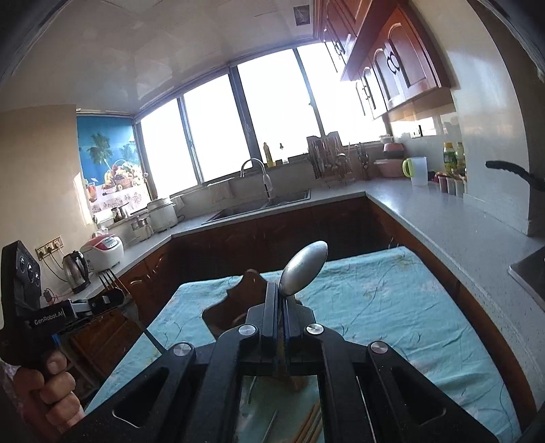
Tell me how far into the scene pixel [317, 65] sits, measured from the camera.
151.1 cm.
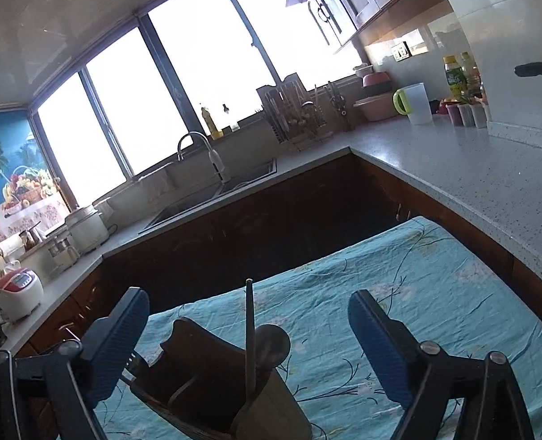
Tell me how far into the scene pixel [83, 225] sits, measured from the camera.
155.2 cm.
